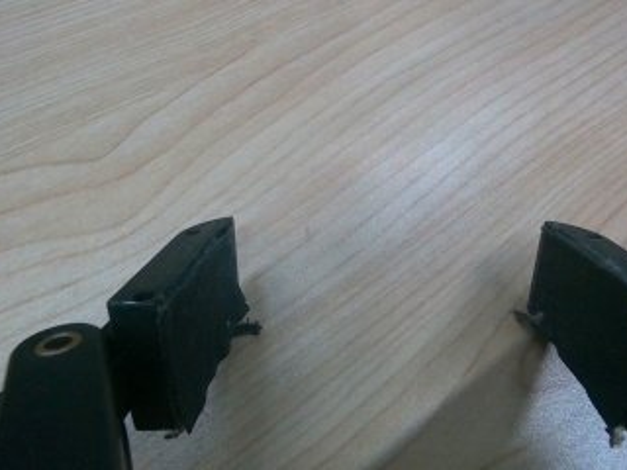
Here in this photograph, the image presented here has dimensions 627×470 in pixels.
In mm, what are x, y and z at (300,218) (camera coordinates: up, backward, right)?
(4, -116, -3)

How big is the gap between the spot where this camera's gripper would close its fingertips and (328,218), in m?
0.019

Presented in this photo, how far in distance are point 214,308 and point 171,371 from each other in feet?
0.052

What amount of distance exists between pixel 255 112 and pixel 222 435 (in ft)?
0.300

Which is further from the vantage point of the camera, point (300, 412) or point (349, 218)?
point (349, 218)

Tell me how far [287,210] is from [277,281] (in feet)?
0.067

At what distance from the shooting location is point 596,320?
0.225 ft

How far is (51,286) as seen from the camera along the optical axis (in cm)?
11.2

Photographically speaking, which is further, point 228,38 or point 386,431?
point 228,38

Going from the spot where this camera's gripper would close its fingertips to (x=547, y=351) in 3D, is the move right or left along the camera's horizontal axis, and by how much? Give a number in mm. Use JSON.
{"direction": "right", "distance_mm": 36}

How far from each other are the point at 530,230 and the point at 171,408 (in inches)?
3.75

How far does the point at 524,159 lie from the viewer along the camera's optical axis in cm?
12.1

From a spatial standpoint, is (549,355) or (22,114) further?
(22,114)

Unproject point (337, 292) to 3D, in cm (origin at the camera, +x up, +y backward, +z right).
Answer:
(-1.4, -10.6, 0.6)

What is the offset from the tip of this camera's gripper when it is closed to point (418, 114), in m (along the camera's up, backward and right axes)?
(0.045, -0.018, 0.014)

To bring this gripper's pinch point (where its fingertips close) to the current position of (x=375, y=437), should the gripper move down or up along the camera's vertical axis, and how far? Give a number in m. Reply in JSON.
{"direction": "down", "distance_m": 0.036}

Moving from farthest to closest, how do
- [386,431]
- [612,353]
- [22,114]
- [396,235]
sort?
1. [22,114]
2. [396,235]
3. [386,431]
4. [612,353]

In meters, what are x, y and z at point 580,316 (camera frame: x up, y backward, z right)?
(-0.015, -0.073, 0.048)

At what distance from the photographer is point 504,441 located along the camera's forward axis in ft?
0.288

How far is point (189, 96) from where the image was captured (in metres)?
0.139

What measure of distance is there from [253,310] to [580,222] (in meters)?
0.090

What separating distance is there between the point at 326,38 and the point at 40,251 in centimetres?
11.0

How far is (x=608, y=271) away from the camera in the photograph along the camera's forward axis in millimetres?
66

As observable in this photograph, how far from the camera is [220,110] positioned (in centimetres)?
13.6

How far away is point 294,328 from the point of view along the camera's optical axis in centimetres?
10.2

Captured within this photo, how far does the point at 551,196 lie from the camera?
0.375ft

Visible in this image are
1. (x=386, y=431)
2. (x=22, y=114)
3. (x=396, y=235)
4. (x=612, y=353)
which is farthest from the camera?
(x=22, y=114)
